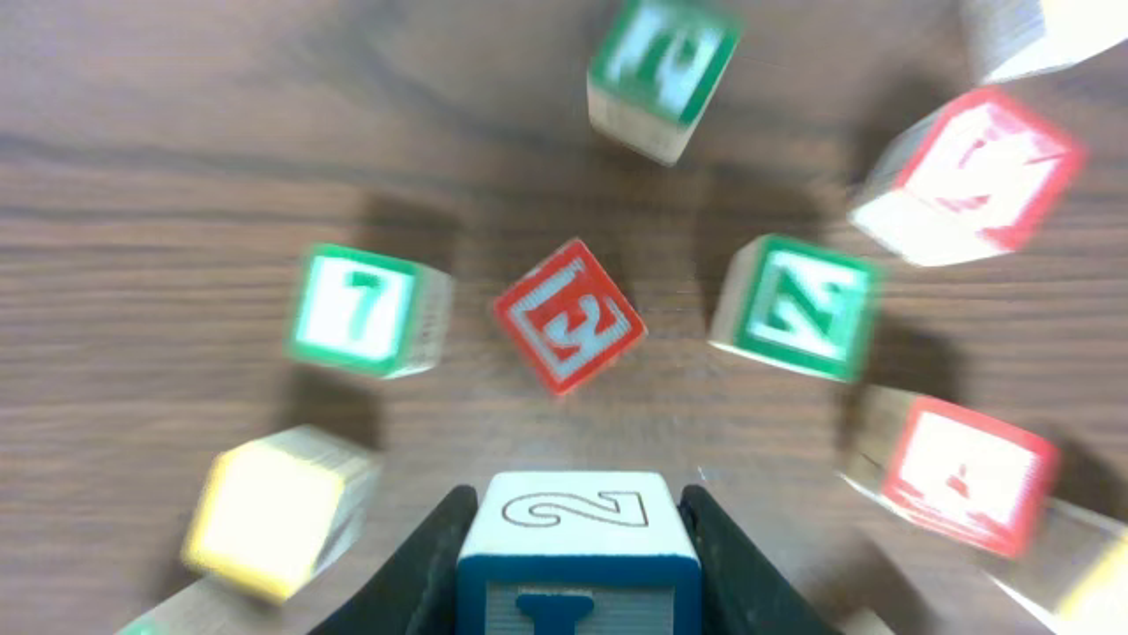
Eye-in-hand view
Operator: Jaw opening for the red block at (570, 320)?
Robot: The estimated width of the red block at (570, 320) is 2.8 centimeters.
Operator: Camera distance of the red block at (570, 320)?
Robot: The camera depth at the red block at (570, 320) is 14.3 centimeters.
